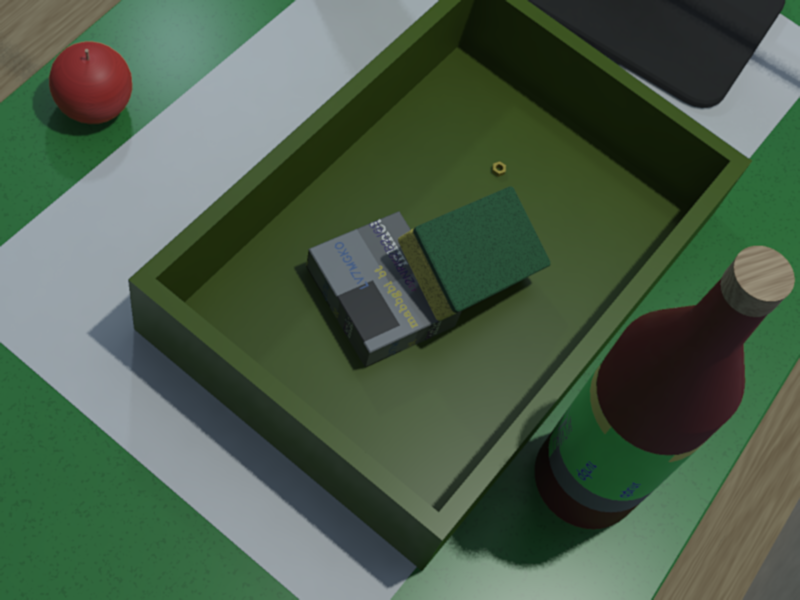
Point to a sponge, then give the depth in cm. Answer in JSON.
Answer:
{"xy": [473, 252], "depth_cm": 83.8}

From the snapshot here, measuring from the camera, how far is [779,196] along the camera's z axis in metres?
0.974

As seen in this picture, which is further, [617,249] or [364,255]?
[617,249]

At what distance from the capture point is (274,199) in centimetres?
86.6

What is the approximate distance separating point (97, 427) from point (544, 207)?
0.374 m

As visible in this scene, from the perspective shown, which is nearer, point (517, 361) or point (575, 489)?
point (575, 489)

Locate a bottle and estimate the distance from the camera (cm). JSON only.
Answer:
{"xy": [658, 396], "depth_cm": 64.9}

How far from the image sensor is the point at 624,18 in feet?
3.357

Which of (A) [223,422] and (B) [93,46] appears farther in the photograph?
(B) [93,46]

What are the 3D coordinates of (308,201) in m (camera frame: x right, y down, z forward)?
(-0.069, -0.074, 0.904)

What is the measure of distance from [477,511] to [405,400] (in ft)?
0.300

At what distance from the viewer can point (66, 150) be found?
0.898 metres

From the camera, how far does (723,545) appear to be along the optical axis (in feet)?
5.515

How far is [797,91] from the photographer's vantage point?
1027mm

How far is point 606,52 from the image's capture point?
1009 millimetres

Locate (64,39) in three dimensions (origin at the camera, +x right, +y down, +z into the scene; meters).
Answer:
(-0.532, -0.413, 1.908)

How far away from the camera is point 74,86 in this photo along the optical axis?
86.7 centimetres

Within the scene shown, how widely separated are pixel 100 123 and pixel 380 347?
0.284 m

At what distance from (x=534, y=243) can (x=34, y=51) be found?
4.160 ft
